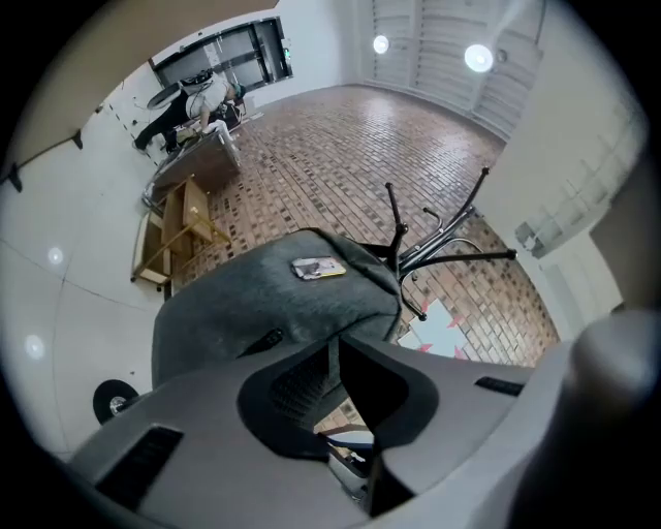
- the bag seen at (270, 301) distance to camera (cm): 15.0
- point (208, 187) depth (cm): 111.3
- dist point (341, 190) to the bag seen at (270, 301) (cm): 106.0
